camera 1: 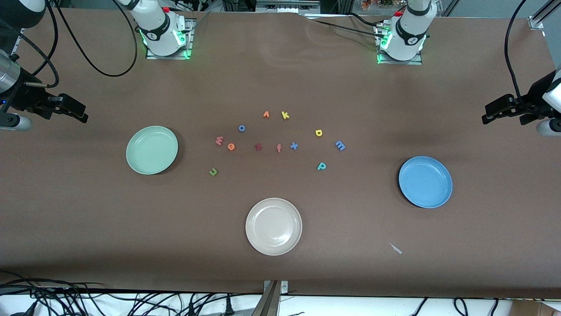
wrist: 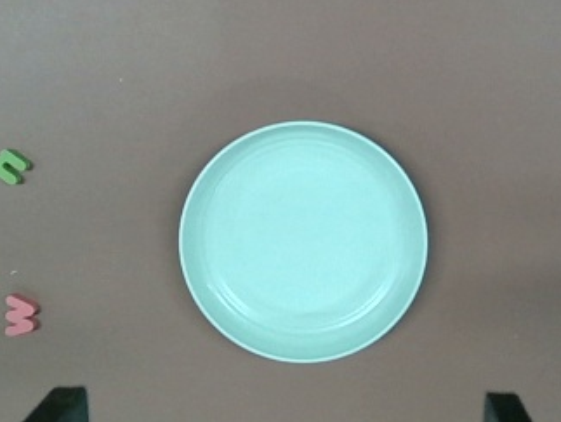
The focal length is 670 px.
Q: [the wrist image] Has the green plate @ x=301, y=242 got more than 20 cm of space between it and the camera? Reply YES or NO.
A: YES
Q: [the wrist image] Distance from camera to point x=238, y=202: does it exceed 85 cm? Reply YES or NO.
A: NO
